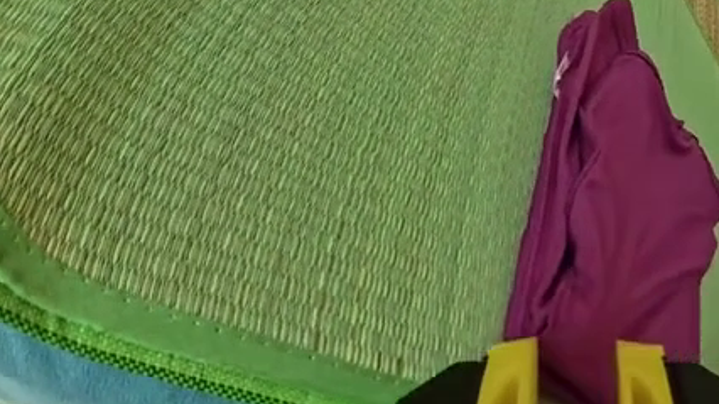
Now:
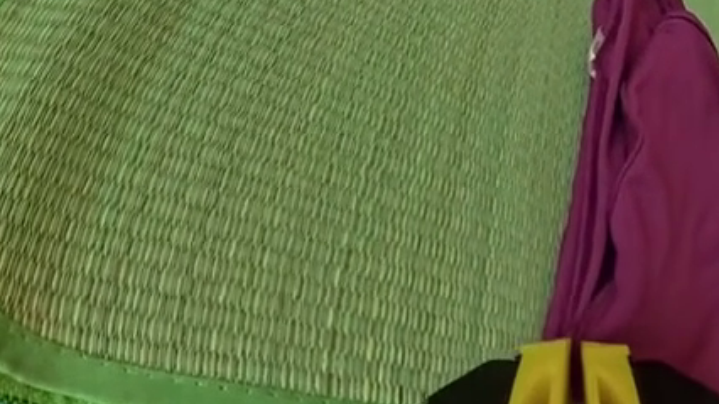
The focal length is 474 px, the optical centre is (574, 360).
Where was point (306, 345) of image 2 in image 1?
[298, 302]
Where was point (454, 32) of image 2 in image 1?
[444, 45]
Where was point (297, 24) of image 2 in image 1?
[314, 12]
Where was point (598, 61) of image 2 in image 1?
[562, 83]
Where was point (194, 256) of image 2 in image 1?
[205, 202]
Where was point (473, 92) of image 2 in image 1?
[455, 100]
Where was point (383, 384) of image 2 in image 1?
[365, 348]
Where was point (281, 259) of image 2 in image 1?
[282, 219]
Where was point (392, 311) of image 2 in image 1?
[376, 283]
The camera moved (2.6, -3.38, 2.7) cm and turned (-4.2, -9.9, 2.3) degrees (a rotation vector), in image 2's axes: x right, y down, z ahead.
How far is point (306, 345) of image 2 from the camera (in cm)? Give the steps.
Same point in image 1: (298, 302)
Lens distortion: too large to triangulate
Estimated depth ≈ 20.4 cm
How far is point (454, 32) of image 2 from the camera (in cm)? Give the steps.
Same point in image 1: (444, 45)
Lens distortion: too large to triangulate
Estimated depth ≈ 27.9 cm
